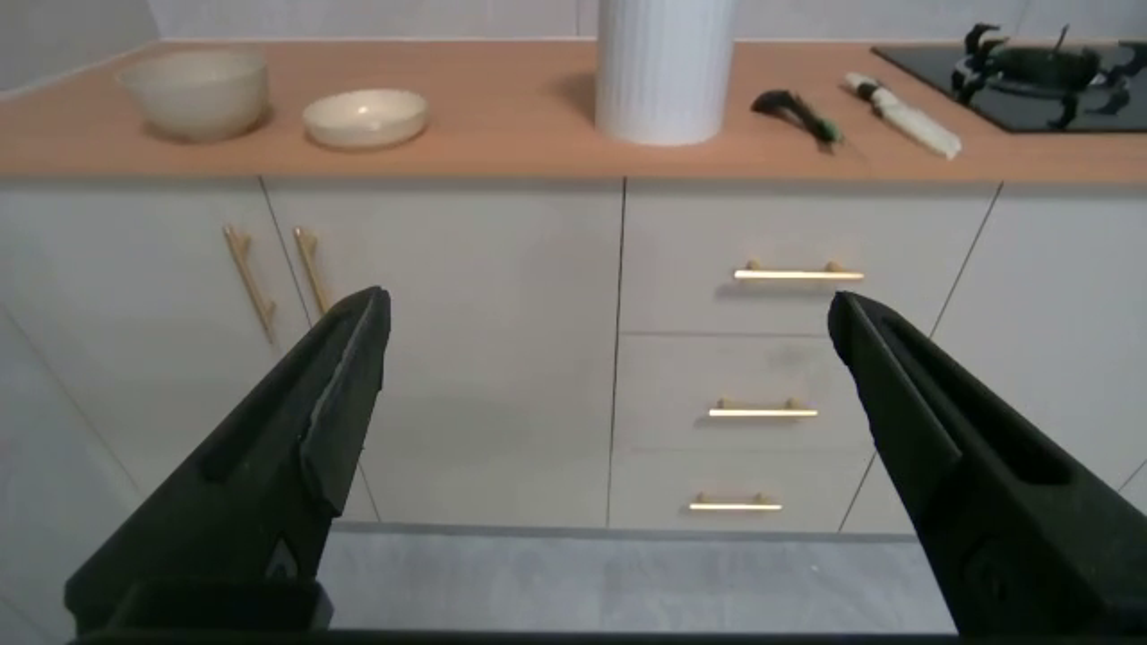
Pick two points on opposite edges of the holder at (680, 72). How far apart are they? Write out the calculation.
Physical span ≈ 12.9 cm
Edge pixels: (597, 72), (728, 72)
Span in pixels = 728 - 597 = 131 px
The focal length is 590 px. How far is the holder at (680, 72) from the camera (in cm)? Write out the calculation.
Depth = focal length × physical span / span in pixels = 590 × 12.9 / 131 = 58.1 cm
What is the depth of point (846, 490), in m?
0.906
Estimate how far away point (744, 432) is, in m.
0.819
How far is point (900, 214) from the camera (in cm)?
61.1
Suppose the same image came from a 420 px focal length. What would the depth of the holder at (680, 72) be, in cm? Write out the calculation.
Depth = focal length × physical span / span in pixels = 420 × 12.9 / 131 = 41.4 cm
